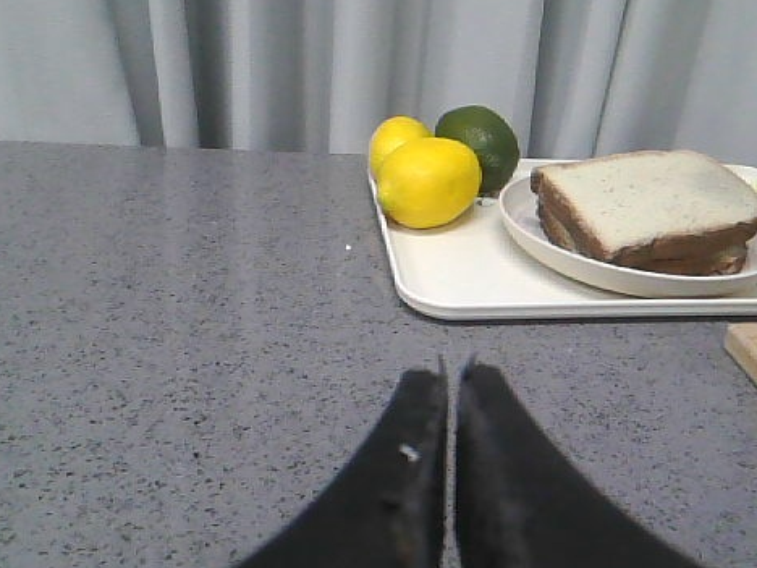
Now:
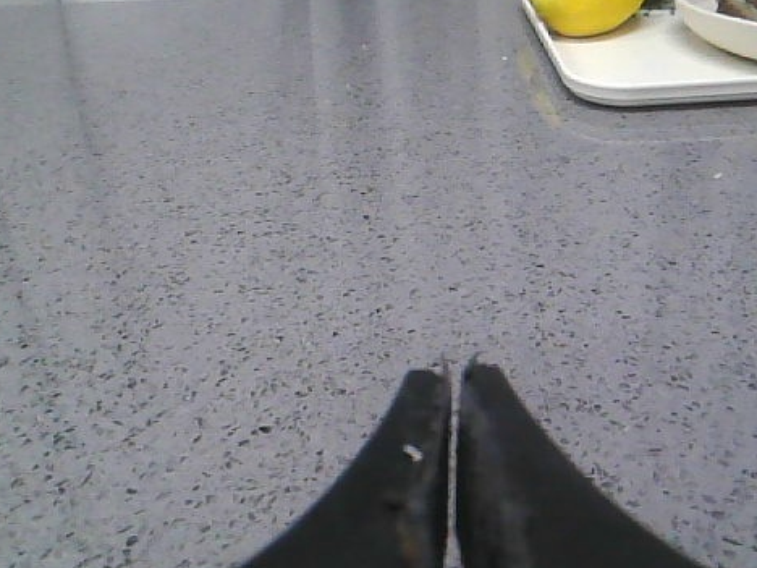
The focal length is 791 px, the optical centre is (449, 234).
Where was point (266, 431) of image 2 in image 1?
out of view
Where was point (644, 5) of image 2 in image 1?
[478, 195]
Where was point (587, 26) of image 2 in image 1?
[425, 222]
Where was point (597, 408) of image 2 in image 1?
out of view
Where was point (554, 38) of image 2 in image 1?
[394, 231]
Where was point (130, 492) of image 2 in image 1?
out of view
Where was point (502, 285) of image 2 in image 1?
hidden
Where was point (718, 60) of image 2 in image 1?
[534, 268]
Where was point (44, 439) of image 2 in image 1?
out of view
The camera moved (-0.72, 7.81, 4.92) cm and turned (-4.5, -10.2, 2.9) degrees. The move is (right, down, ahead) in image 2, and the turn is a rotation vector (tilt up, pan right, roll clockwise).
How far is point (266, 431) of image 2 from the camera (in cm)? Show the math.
Match in image 1: out of view, so can't triangulate
Depth by eye: about 20.8 cm
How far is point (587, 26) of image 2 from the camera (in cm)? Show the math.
Match in image 1: (425, 222)
Lens distortion: small
Corrected for the turn = (425, 222) rotated by (4.5, 10.2, -2.9) degrees = (565, 157)
Disparity in y = 157 - 26 = 131 px
Pixels from centre = 157 - 234 = -77 px
Depth = (focal length * move down - pixels from centre * move ahead) / disparity = (791 * 7.81 - (-77) * 4.92) / 131 = (6177.71 - (-378.84)) / 131 = 6556.55 / 131 = 50.1 cm
